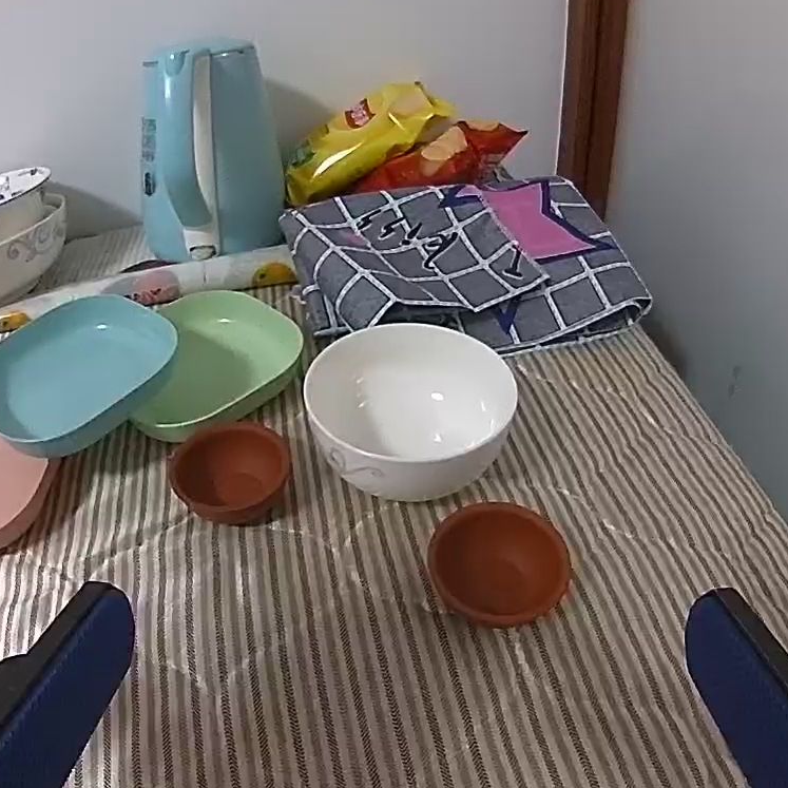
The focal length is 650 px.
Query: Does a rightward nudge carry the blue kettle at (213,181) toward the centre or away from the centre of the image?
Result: toward the centre
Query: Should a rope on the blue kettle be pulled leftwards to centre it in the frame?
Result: no
